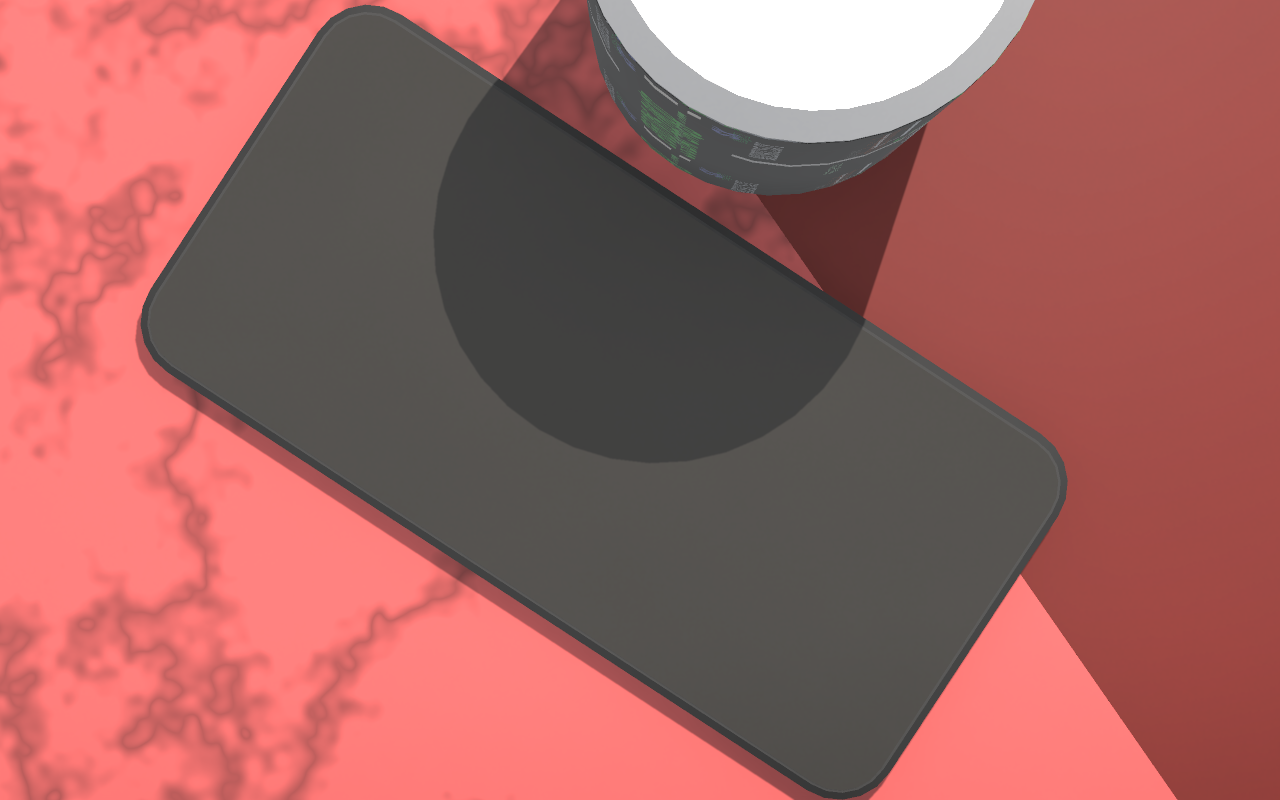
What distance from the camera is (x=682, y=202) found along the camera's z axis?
0.47 meters

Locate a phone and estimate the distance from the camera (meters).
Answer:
(603, 402), 0.469 meters

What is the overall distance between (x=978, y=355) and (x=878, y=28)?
13.3cm

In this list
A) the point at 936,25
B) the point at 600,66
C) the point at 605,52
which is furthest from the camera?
the point at 600,66

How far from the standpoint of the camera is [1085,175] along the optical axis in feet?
1.57

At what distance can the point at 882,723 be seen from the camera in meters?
0.47

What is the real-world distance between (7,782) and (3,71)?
130 mm

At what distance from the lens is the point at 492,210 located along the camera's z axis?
46.9cm

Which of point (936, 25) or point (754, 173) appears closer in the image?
point (936, 25)

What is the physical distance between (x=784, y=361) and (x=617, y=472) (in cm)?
3.6

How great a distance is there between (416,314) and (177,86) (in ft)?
0.20

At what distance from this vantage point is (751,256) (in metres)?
0.47

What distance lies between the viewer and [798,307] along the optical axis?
469 millimetres

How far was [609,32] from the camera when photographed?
368 mm

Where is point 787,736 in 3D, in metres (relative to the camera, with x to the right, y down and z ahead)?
(0.027, 0.061, 0.470)

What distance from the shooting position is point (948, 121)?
0.48 metres

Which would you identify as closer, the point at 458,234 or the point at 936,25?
the point at 936,25

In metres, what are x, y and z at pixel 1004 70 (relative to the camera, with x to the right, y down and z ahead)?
(0.067, -0.060, 0.477)
